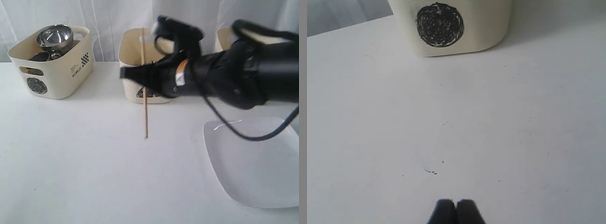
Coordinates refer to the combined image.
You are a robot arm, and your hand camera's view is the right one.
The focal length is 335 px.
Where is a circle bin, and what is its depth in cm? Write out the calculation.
Position in the image: (452, 20)
Edge pixels: (398, 21), (508, 21)
Span in the image = 508 - 398 = 110 px
Physical span: about 15.5 cm
Distance from the camera = focal length * physical span / span in the image = 335 * 15.5 / 110 = 47.2 cm
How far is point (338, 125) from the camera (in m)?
0.429
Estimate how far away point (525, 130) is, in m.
0.341
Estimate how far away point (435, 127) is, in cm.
37.9
